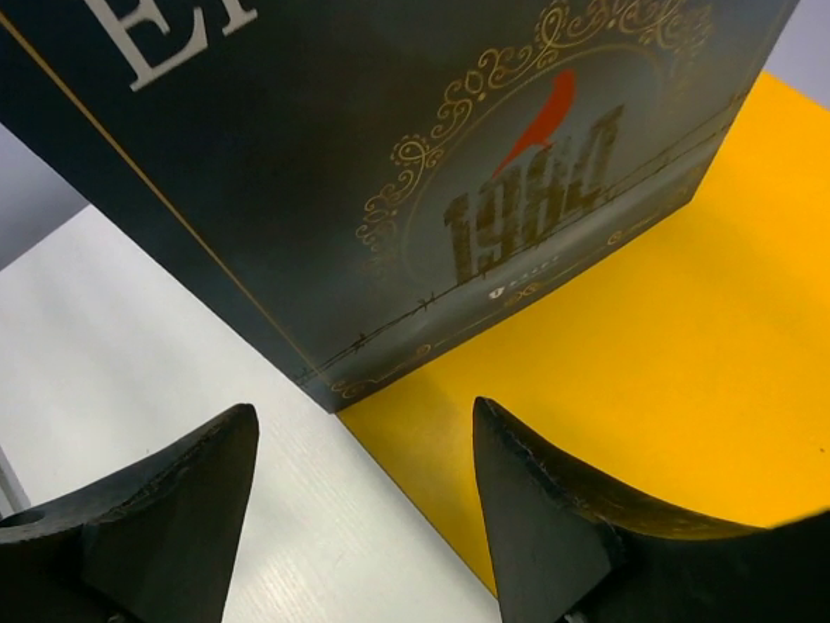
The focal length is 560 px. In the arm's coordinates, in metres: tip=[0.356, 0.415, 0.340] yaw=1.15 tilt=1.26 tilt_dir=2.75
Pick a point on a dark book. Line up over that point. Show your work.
Dark book: pixel (394, 168)
Going straight down, the gripper lands at: (381, 442)
Offset right in the picture ≈ 0.015 m
Offset up in the picture ≈ 0.028 m
Picture right, in the arm's axes = (cos(yaw), sin(yaw)) = (cos(1.15), sin(1.15)) = (0.408, 0.913)
Picture up, in the arm's axes = (-sin(yaw), cos(yaw)) = (-0.913, 0.408)
Move = offset right × picture right + offset up × picture up = 0.015 × (0.408, 0.913) + 0.028 × (-0.913, 0.408) = (-0.019, 0.025) m
New position = tip + move = (0.356, 0.415) + (-0.019, 0.025) = (0.337, 0.440) m
Distance to move = √((-0.019)² + 0.025²) = 0.031 m
Lined up to begin with (within 0.02 m)? 0.031 ≥ 0.02, so no
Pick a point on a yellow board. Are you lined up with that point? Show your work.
Yellow board: pixel (661, 350)
Going straight down, the gripper lands at: (381, 442)
Offset right in the picture ≈ 0.094 m
Offset up in the picture ≈ 0.027 m
Picture right, in the arm's axes = (cos(yaw), sin(yaw)) = (cos(1.15), sin(1.15)) = (0.408, 0.913)
Picture up, in the arm's axes = (-sin(yaw), cos(yaw)) = (-0.913, 0.408)
Move = offset right × picture right + offset up × picture up = 0.094 × (0.408, 0.913) + 0.027 × (-0.913, 0.408) = (0.014, 0.097) m
New position = tip + move = (0.356, 0.415) + (0.014, 0.097) = (0.370, 0.512) m
Distance to move = √(0.014² + 0.097²) = 0.098 m
Lined up (within 0.02 m)? 0.098 ≥ 0.02, so no
